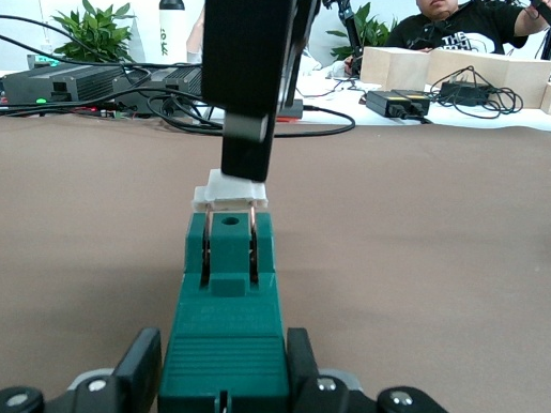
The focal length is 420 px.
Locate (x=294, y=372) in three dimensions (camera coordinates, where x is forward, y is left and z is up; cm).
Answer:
(12.7, -0.6, -5.1)

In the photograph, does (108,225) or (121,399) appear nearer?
(121,399)

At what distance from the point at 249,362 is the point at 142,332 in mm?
42

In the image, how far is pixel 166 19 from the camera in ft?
3.657

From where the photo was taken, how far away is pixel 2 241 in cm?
26.6

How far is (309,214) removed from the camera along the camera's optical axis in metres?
0.328

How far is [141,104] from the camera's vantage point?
62.0cm

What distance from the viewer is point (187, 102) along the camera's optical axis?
2.039ft

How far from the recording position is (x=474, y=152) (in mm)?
513

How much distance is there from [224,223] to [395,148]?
0.365 metres

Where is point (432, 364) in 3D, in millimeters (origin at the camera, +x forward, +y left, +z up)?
(186, -70, -70)

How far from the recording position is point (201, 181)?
1.257 feet

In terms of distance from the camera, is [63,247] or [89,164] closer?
[63,247]

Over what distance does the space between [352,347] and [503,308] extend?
93mm

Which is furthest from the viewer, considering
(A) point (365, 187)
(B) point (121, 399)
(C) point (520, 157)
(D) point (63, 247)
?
(C) point (520, 157)

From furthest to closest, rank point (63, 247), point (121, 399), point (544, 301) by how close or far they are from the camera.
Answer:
point (63, 247)
point (544, 301)
point (121, 399)

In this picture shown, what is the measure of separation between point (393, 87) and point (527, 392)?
38.16 inches

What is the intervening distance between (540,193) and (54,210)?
1.393 feet

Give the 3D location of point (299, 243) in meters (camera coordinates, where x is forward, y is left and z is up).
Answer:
(0.282, -0.016, -0.025)

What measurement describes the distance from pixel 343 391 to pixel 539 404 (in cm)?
10.6

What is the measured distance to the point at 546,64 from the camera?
0.879 meters

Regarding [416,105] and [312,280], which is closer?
[312,280]

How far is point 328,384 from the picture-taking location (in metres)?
0.116
